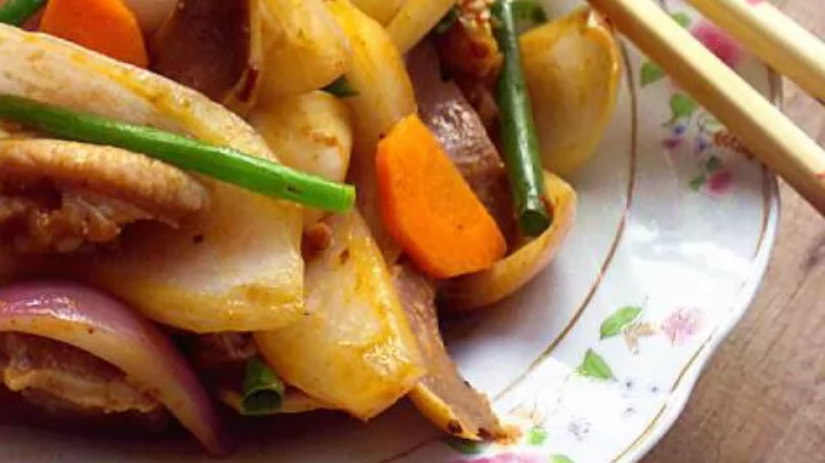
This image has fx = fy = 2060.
the orange carrot piece near (432, 204) breadth = 0.02 m
the sliced pig tongue near (216, 6) distance to camera = 0.41 m
the orange carrot piece near (432, 204) overall length = 0.03 m
